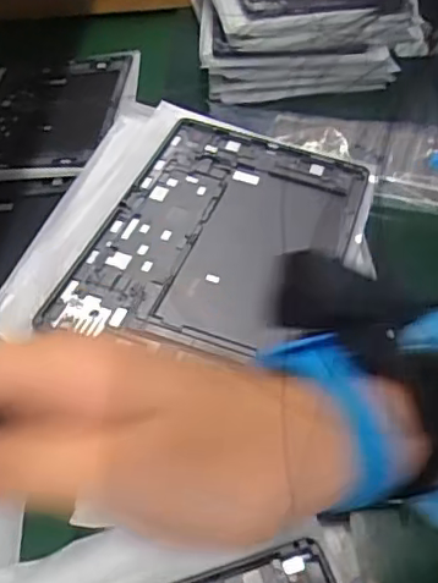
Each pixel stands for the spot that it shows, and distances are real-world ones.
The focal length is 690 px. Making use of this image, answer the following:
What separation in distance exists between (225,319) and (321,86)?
1.139 ft

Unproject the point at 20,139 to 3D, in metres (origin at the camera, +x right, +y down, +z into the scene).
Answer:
(-0.205, -0.156, 0.696)

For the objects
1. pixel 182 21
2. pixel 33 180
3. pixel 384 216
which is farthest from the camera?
pixel 182 21

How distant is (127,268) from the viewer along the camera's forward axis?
46.4cm

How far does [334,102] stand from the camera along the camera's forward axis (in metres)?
0.694

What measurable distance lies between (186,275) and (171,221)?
2.07 inches

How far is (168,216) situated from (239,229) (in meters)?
0.053

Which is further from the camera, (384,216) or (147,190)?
(384,216)

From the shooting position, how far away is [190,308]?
0.445 m

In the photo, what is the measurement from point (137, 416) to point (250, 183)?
13.88 inches

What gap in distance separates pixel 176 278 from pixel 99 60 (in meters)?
0.416

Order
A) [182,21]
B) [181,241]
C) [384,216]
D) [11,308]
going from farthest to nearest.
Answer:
[182,21] → [384,216] → [181,241] → [11,308]

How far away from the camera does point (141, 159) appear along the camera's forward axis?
20.91 inches

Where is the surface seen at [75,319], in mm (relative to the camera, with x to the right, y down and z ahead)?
(-90, 17, 430)

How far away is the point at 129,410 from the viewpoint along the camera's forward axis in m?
0.203

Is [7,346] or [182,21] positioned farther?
[182,21]

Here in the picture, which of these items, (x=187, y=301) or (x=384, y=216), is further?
(x=384, y=216)

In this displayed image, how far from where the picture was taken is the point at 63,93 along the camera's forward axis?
2.443ft

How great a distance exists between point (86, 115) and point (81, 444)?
567 millimetres

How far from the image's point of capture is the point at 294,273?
0.929 feet

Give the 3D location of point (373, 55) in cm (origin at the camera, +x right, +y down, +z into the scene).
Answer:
(15.5, -23.6, 67.4)

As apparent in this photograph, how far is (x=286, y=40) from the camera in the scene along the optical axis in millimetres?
648

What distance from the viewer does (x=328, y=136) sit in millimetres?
631
